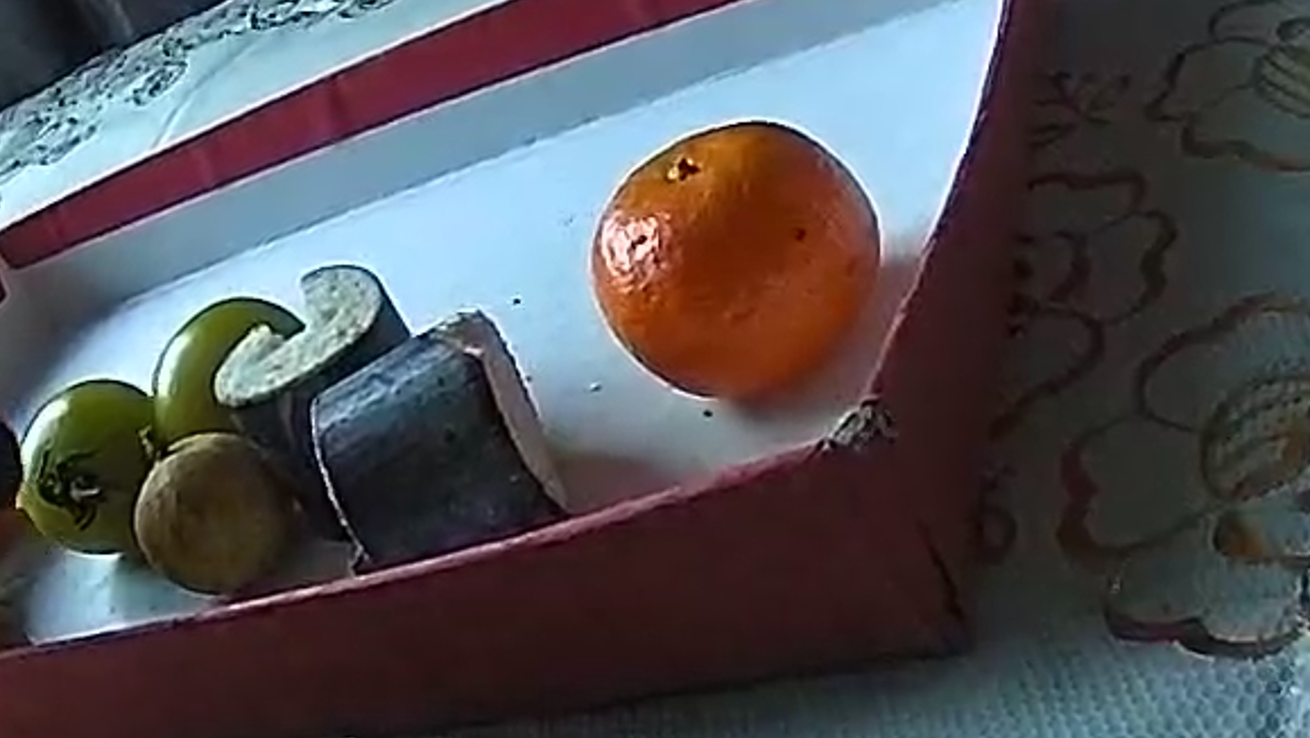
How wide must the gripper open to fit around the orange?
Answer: 4.2 centimeters
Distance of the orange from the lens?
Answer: 24.8 centimeters
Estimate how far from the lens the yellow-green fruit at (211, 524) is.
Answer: 27.7 centimeters
